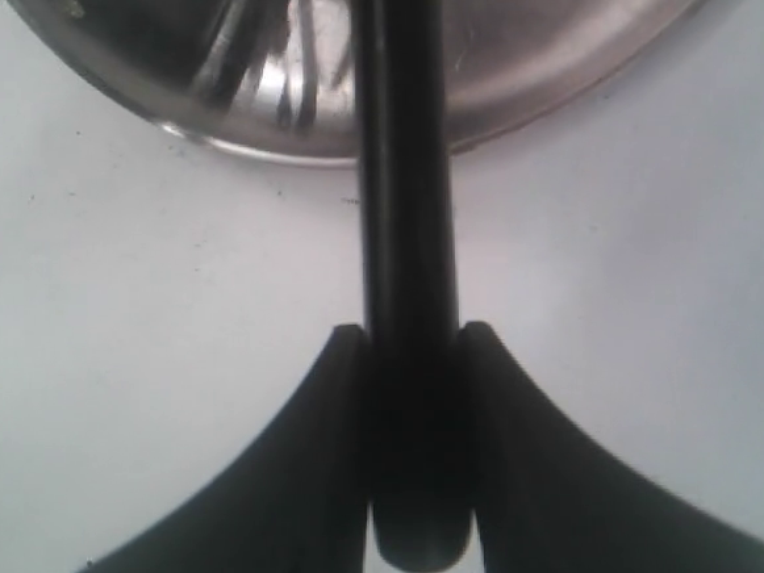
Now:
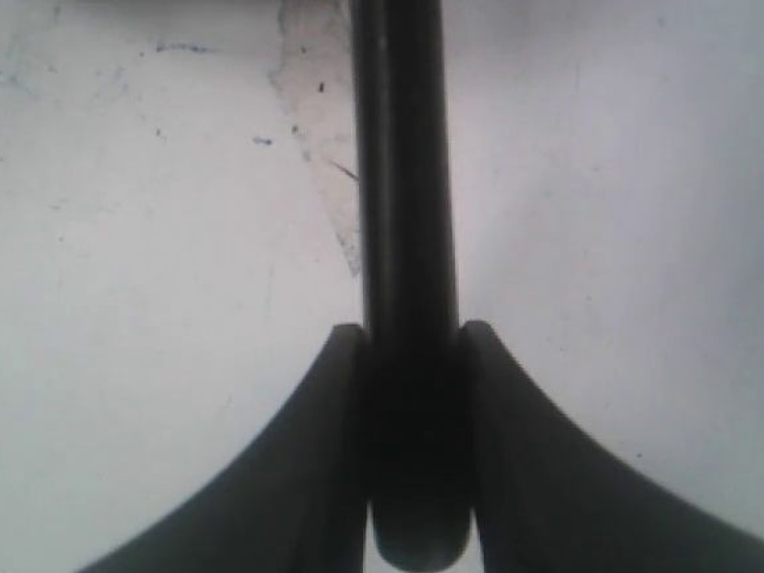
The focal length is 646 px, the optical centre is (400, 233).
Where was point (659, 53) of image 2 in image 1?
[633, 158]
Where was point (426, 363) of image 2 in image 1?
on the gripper
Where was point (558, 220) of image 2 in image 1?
[563, 273]
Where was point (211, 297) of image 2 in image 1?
[300, 325]
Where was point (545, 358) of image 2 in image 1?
[553, 380]
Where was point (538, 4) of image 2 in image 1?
[548, 122]
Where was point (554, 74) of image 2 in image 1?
[559, 169]
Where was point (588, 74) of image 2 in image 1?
[583, 170]
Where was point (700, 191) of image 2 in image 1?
[665, 255]
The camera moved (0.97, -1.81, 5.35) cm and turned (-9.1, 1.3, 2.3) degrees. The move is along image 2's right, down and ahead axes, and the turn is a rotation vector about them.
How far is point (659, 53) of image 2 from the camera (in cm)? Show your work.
Same point in image 1: (633, 158)
Lens distortion: small
Corrected for the turn = (633, 158) rotated by (9.1, -1.3, -2.3) degrees = (619, 43)
Shift in x = 619 - 659 = -40 px
Pixels from centre = 619 - 400 = 219 px
Depth = (focal length · move right - pixels from centre · move ahead) / shift = (646 · 0.97 - 219 · 5.35) / (-40) = (626.62 - 1171.65) / (-40) = -545.03 / (-40) = 13.6 cm
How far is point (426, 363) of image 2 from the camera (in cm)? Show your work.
Same point in image 1: it moves with the camera, so can't triangulate
Estimated depth ≈ 10.2 cm
